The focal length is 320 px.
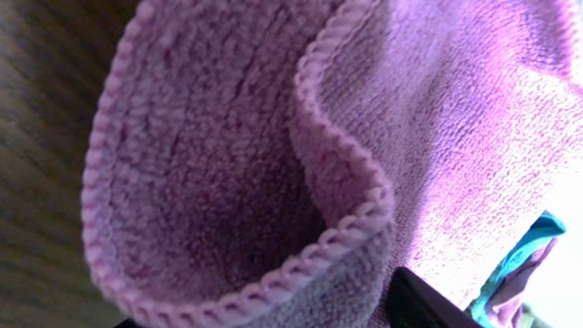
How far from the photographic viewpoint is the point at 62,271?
6.7 centimetres

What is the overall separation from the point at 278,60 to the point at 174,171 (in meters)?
0.034

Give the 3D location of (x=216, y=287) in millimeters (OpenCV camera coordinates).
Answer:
(-17, 28, 73)

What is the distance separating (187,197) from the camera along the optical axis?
73 mm

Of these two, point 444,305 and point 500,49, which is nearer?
point 444,305

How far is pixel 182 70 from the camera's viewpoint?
6.4 centimetres

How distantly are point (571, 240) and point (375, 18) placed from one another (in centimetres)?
90.9

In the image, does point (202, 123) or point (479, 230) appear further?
point (479, 230)

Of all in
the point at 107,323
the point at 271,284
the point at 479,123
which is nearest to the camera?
the point at 271,284

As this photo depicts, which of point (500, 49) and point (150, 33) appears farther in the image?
point (500, 49)

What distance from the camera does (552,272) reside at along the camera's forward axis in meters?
0.856

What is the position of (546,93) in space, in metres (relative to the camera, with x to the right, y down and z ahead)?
(0.080, -0.022, 0.098)

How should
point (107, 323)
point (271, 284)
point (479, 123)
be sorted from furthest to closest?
point (479, 123), point (107, 323), point (271, 284)

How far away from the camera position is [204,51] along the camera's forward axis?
65mm

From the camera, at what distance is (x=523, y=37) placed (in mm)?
87

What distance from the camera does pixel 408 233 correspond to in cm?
10.3

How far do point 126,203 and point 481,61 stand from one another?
10.1 cm

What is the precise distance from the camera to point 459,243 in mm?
119

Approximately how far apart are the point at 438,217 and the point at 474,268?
0.134 ft

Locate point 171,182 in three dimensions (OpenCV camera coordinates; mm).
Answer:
(-26, 4, 70)

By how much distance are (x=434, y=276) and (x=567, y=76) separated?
0.258 feet

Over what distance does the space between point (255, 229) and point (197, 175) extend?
2.1 centimetres

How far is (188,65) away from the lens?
0.211 ft
